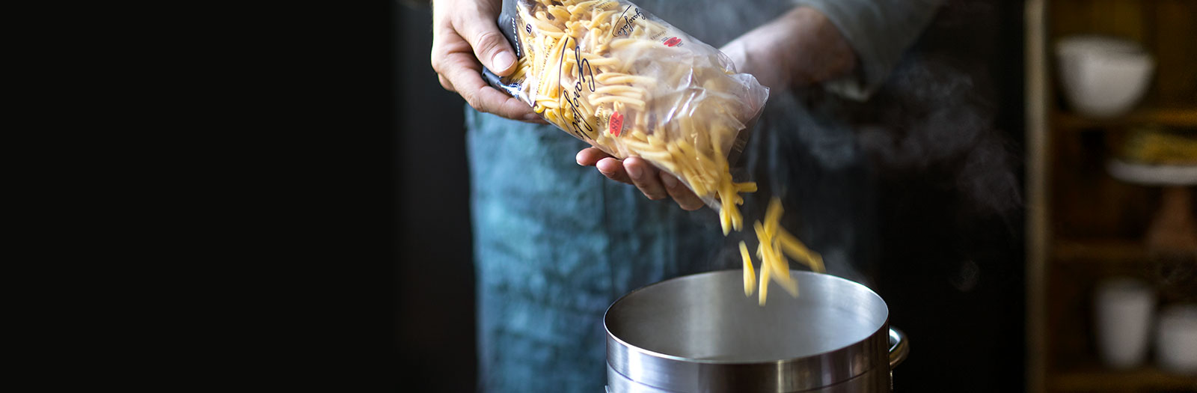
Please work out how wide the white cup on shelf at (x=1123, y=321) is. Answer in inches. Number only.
3.3
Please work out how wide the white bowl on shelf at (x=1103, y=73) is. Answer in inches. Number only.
5.4
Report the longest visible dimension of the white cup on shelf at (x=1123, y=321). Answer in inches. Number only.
5.4
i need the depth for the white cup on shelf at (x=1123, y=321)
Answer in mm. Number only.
1766
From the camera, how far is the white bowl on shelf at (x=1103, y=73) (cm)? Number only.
164.6
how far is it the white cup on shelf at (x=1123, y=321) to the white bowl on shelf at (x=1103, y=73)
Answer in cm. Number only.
39.3
